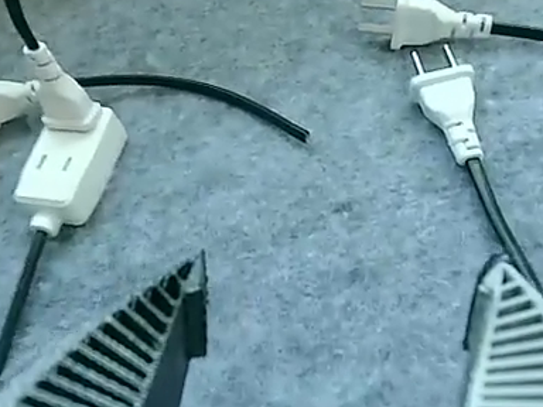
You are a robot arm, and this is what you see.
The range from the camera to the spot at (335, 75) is 26.0cm.
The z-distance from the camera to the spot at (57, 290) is 23.9cm.
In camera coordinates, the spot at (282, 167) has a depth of 24.4cm.
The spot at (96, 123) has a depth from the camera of 25.0cm.
